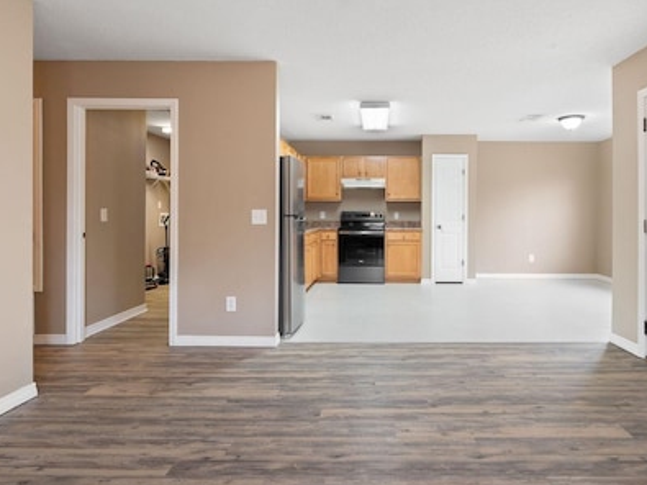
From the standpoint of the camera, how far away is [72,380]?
3.10 metres

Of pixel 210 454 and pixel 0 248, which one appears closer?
pixel 210 454

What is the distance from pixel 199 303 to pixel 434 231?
13.9 feet

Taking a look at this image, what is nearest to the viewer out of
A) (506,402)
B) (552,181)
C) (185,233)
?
(506,402)

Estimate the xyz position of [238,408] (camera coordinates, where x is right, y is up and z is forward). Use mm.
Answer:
(-458, -937, 2556)

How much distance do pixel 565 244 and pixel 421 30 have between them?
583 cm

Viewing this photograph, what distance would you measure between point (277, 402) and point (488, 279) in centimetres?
554

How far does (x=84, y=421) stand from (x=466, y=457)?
1992 mm

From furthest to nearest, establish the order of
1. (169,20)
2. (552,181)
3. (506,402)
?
(552,181) → (169,20) → (506,402)

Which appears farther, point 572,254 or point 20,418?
point 572,254

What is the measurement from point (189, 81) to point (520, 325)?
12.6 ft

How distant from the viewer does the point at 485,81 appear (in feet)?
12.6

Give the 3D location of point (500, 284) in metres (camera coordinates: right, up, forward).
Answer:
(2.95, -0.67, 6.66)

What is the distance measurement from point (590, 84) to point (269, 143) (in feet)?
10.5

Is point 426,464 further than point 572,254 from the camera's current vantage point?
No

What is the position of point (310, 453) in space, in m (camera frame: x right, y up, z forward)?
(-0.04, -0.97, 2.05)

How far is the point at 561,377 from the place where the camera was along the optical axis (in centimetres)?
274

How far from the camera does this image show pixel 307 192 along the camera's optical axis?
295 inches

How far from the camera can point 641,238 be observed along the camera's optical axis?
9.76 feet

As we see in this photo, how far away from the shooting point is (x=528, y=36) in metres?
2.79

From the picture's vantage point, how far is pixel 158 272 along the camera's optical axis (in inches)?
279

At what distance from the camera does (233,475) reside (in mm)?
1915

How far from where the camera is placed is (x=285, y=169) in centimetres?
380
